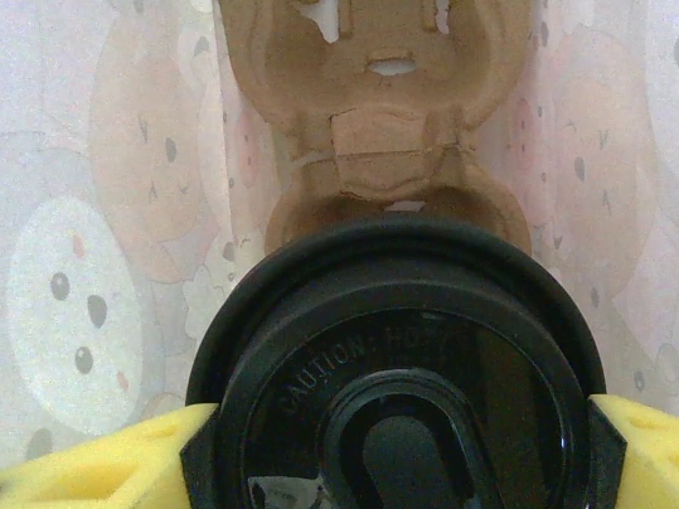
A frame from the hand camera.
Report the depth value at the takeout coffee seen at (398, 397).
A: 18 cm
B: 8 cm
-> B
